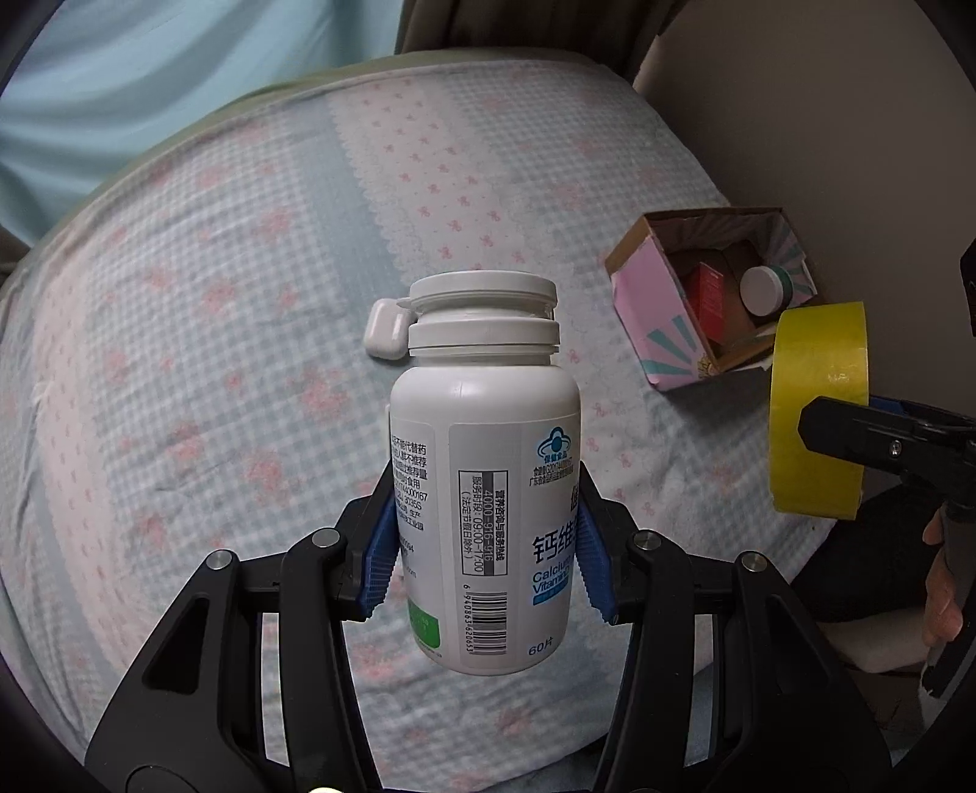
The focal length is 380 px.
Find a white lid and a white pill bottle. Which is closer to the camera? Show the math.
White lid: at (760, 287), depth ≈ 40.9 cm
White pill bottle: at (482, 416), depth ≈ 7.5 cm
Comparison: 7.5 < 40.9
Closer: white pill bottle
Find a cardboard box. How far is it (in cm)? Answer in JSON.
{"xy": [676, 329], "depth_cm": 33.3}
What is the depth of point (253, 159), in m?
0.38
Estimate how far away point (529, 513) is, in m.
0.08
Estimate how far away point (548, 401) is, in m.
0.08
